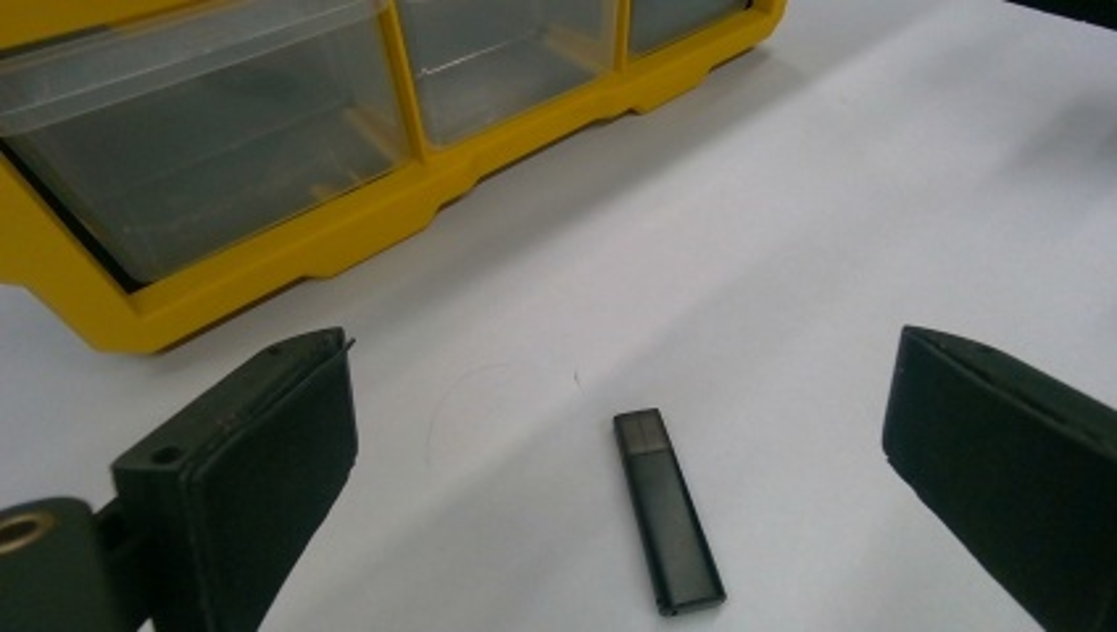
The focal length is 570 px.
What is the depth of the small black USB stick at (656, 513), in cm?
16.7
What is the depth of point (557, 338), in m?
0.217
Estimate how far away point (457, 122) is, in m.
0.250
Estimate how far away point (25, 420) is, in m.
0.196
